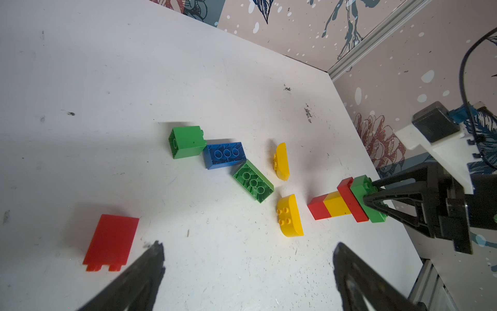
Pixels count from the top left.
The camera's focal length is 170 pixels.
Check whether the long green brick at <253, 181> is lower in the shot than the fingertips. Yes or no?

no

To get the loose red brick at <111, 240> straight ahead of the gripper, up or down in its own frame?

down

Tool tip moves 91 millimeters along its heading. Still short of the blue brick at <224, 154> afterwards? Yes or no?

yes

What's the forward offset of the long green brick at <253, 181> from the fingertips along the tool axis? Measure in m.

0.17

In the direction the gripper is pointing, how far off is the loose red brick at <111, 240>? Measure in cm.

4

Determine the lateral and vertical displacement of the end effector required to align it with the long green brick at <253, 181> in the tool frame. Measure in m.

0.01 to the right, then 0.08 down

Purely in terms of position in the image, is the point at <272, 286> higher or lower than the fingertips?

lower

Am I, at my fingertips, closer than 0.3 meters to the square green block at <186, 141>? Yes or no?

yes

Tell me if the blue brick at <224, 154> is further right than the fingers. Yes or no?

no

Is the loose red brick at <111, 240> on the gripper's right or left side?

left

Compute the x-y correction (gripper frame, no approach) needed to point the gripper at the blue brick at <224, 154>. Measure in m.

0.04 to the left, then 0.04 down

